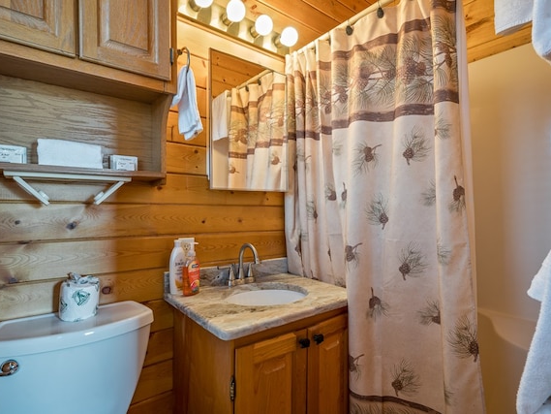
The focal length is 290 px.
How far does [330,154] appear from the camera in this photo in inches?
58.2

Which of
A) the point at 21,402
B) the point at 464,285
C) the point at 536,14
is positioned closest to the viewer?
the point at 536,14

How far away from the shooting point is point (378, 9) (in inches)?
50.1

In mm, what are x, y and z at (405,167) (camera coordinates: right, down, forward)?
(502, -154, 1155)

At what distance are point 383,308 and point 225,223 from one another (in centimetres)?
80

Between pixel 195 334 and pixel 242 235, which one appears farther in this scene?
pixel 242 235

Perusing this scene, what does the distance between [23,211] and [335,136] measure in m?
1.25

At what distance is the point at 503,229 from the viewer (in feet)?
5.53

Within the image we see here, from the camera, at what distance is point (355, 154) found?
126cm

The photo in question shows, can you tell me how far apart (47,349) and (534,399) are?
113cm

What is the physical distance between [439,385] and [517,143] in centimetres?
132

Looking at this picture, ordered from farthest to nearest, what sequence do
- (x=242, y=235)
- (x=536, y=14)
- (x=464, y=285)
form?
(x=242, y=235)
(x=464, y=285)
(x=536, y=14)

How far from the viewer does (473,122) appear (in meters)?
1.75

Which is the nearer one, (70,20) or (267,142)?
(70,20)

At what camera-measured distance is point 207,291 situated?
127cm

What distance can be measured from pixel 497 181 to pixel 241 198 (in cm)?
144

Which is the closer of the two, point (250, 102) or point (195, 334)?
point (195, 334)

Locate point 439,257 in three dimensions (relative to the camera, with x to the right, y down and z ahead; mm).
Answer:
(582, 180, 1065)

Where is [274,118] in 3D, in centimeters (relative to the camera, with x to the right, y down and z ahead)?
(-1, -48, 160)

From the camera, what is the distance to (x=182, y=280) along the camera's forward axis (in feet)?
3.92

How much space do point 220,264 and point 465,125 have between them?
1.16 meters

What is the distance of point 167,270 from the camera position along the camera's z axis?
1.24m

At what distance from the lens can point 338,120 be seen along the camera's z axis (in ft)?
4.49
